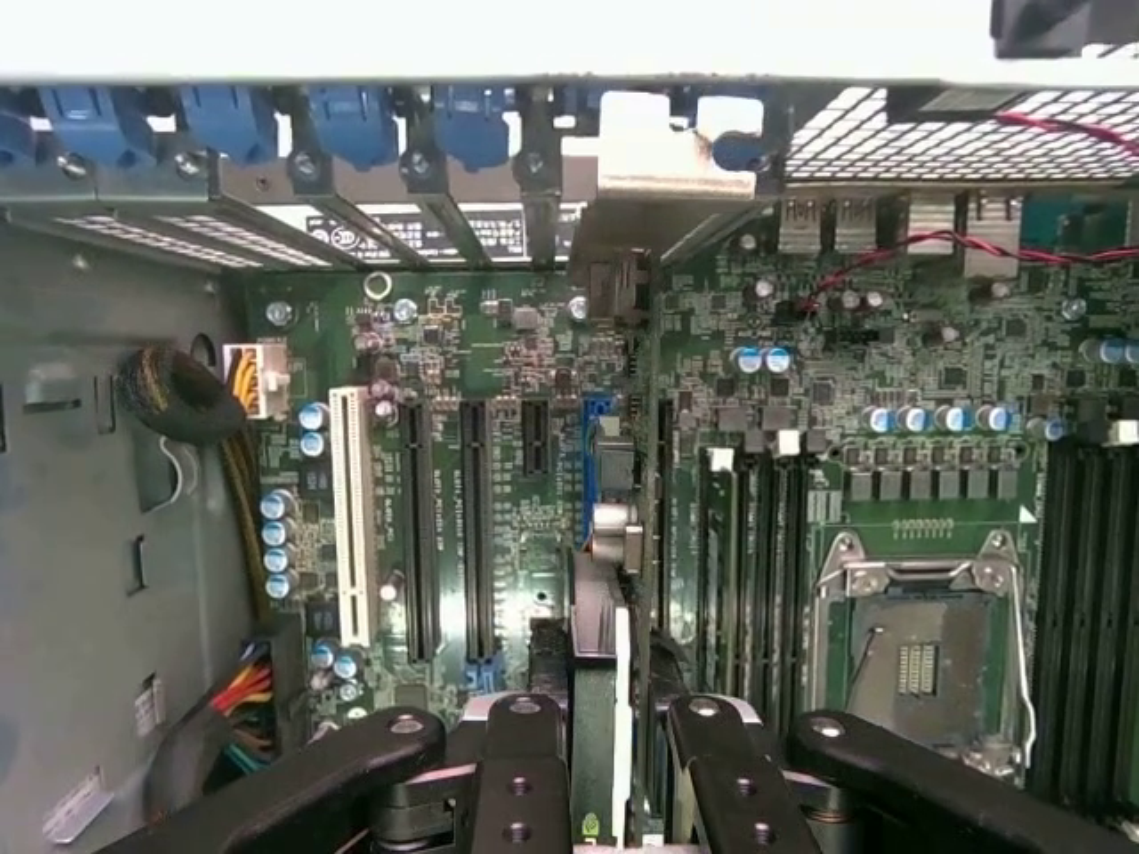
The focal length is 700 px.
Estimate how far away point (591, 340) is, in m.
0.236
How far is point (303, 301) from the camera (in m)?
0.232
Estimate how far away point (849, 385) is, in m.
0.240
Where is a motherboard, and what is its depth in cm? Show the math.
Position in the image: (851, 436)
Opposite edges: (261, 445), (1049, 511)
Apparent size = sqrt((1049 - 261)^2 + (511 - 445)^2) = 791 px
True size ≈ 27.7 cm
Depth = focal length * true size / apparent size = 700 * 27.7 / 791 = 24.5 cm
